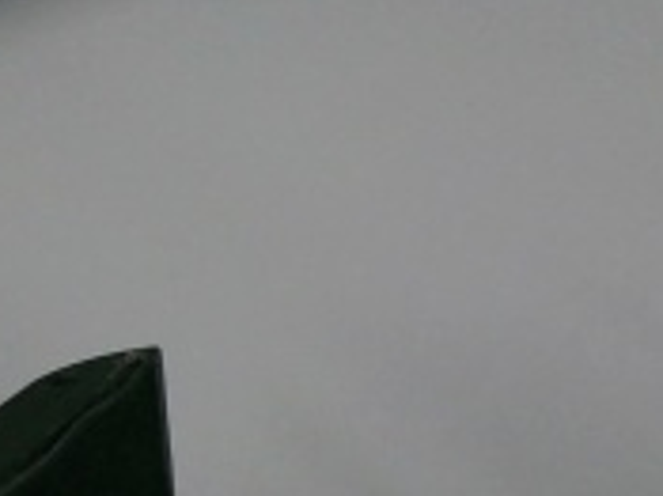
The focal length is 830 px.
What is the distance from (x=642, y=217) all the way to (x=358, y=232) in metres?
0.086

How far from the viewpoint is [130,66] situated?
1.177 feet

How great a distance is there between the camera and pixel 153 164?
0.995 ft

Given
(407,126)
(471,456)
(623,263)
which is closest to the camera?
(471,456)

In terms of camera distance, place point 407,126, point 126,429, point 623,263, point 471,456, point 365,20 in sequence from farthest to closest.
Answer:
point 365,20 → point 407,126 → point 623,263 → point 471,456 → point 126,429

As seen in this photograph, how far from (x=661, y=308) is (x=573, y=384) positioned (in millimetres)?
35

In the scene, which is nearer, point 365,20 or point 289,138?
point 289,138

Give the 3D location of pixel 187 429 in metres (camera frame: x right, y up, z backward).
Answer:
(-0.035, -0.046, -0.214)

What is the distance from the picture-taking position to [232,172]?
0.292 meters

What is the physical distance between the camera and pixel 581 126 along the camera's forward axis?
27.4 centimetres

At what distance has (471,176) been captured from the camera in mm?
266

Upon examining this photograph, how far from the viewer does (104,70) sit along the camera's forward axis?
359 mm

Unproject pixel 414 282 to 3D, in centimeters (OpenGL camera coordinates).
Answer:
(2.4, -1.0, -23.6)

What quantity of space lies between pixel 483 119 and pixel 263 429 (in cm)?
13.9

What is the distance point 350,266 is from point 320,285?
0.036 ft

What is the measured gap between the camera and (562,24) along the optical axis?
32.6 centimetres

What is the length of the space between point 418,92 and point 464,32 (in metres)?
0.045

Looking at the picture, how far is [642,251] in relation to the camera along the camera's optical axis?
0.743 feet

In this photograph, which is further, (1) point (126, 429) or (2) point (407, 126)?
(2) point (407, 126)

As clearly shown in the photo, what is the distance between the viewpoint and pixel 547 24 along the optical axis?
12.89 inches

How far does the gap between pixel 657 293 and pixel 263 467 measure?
11.3cm

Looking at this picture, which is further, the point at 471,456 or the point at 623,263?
the point at 623,263

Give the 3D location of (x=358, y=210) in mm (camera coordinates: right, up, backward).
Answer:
(9, 12, -264)
